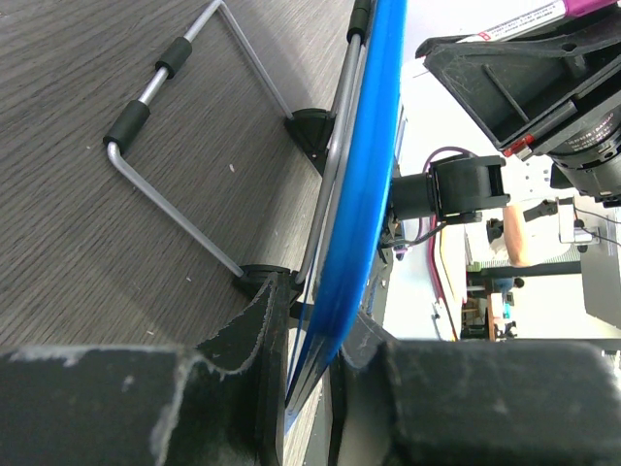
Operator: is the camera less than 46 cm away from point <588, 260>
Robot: No.
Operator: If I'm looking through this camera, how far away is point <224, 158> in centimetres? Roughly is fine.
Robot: 24 cm.
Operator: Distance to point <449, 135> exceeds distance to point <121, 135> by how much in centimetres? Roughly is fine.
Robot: 64 cm.
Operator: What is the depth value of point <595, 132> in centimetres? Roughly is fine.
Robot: 26 cm.
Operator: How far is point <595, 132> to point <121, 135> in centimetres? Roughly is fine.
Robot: 29 cm.
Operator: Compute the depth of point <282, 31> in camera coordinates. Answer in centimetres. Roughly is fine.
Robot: 33 cm.
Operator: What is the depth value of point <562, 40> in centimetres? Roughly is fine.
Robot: 22 cm.
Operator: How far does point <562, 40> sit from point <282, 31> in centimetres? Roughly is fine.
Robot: 21 cm.
